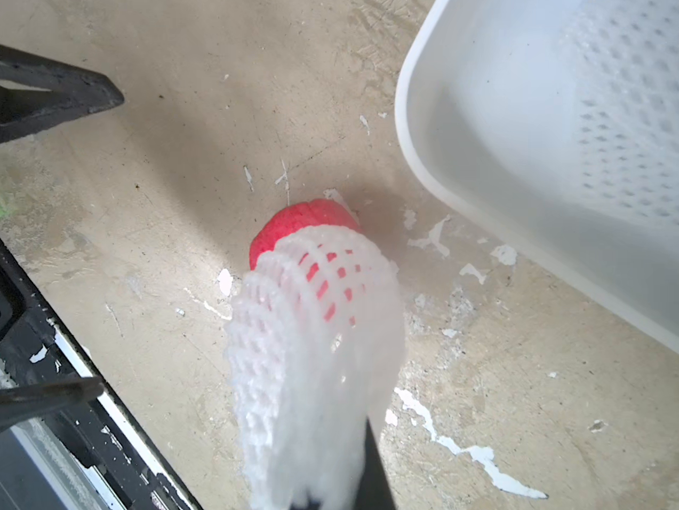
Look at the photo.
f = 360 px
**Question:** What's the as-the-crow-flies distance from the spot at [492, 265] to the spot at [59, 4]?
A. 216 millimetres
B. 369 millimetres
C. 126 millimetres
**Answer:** B.

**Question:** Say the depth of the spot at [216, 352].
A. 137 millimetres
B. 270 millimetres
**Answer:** B.

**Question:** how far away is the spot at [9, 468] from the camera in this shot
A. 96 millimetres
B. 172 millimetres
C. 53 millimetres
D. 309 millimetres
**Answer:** D.

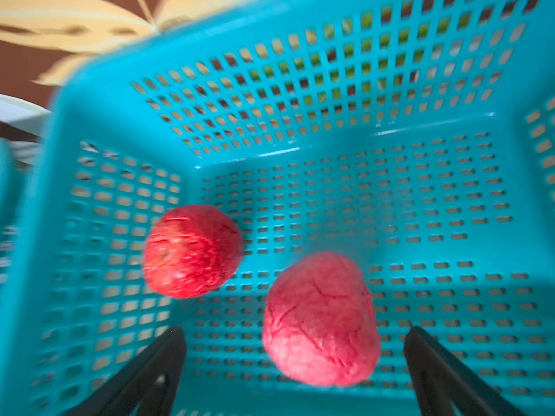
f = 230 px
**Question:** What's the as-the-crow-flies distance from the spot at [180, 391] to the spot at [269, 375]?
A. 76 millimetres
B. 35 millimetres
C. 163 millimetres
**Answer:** A.

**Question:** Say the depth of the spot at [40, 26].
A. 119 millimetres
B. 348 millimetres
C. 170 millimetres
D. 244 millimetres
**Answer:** C.

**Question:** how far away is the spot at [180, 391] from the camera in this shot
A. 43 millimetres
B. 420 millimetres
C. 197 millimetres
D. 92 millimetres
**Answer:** C.

